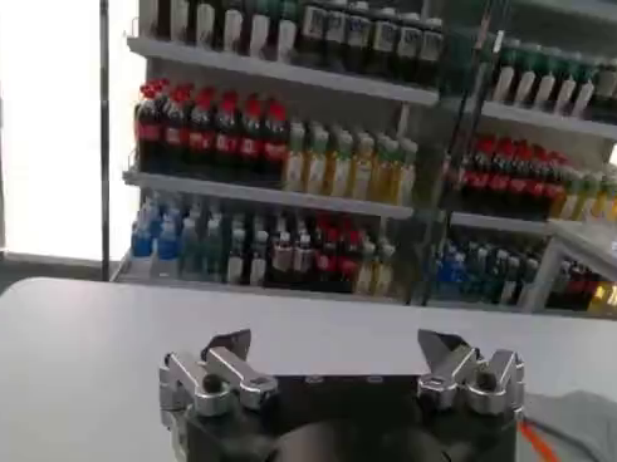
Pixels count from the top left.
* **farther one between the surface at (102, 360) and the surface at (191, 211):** the surface at (191, 211)
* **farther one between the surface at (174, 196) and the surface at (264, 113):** the surface at (174, 196)
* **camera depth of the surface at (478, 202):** 4.6 ft
